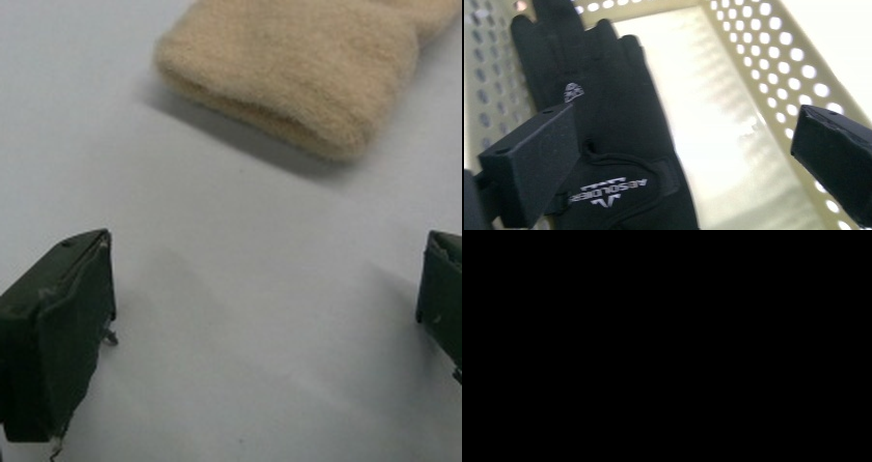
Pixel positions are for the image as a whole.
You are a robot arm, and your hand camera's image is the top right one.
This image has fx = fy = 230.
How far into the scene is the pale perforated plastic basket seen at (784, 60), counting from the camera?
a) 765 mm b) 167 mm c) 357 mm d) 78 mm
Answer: b) 167 mm
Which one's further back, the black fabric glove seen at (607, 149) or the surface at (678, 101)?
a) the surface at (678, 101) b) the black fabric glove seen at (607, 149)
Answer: a) the surface at (678, 101)
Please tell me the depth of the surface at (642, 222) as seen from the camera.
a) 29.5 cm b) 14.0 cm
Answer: b) 14.0 cm
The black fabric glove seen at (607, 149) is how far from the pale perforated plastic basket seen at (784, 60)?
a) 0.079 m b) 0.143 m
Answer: b) 0.143 m
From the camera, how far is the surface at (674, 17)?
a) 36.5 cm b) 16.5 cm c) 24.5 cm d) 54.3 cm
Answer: c) 24.5 cm
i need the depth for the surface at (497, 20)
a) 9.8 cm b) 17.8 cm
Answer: b) 17.8 cm
